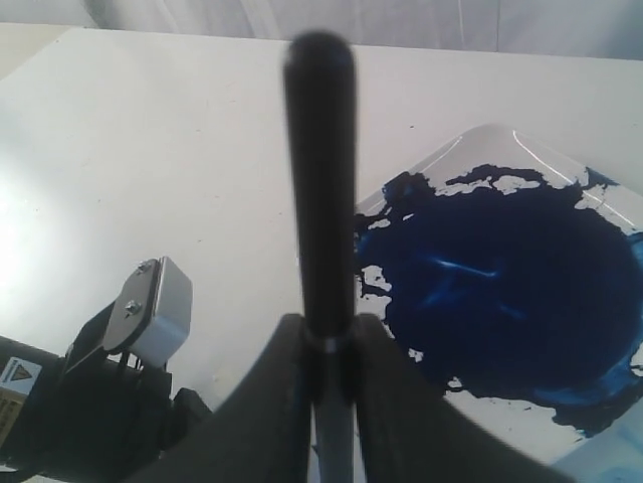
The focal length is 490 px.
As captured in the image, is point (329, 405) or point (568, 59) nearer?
point (329, 405)

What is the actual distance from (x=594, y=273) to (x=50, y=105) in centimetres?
81.4

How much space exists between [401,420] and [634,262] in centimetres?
34.8

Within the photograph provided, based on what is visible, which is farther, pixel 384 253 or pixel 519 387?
pixel 384 253

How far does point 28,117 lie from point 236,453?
0.890m

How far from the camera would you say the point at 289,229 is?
1.557 feet

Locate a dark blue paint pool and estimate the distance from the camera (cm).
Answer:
(502, 292), 36.7 cm

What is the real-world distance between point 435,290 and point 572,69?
1.001 feet

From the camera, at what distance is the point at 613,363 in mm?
312

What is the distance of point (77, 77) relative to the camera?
859mm

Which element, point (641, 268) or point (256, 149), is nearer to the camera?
point (641, 268)

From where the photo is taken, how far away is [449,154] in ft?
1.531

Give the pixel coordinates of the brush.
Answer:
(319, 181)

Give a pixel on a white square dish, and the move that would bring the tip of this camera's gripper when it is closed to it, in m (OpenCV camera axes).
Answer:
(502,136), offset (0.167, -0.110, 0.339)

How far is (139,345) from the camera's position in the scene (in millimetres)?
242

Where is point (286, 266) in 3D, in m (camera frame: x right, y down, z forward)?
(-0.030, 0.042, 0.446)

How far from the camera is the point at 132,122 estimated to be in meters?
0.700

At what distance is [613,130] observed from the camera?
44.9 cm

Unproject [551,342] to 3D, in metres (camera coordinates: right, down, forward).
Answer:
(0.154, 0.082, 0.333)

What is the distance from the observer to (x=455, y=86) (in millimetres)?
556
